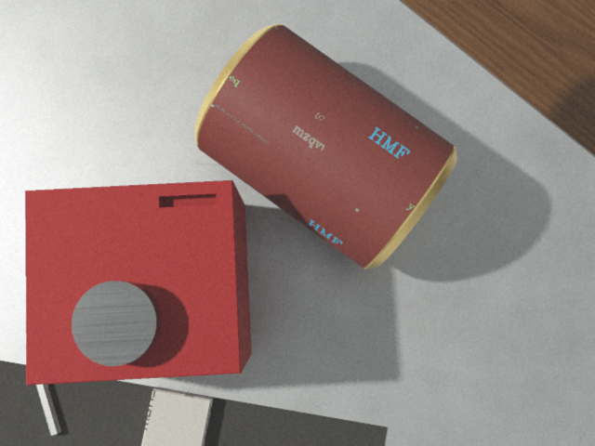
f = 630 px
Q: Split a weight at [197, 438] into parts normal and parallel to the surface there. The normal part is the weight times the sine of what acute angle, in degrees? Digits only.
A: 89
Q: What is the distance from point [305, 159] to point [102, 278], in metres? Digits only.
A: 0.10
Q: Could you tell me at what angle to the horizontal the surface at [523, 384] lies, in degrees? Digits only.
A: 0
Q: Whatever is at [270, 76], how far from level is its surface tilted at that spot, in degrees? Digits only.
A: 5
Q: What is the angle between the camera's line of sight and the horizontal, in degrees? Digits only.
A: 84
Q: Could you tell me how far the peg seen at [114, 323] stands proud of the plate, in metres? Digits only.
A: 0.01
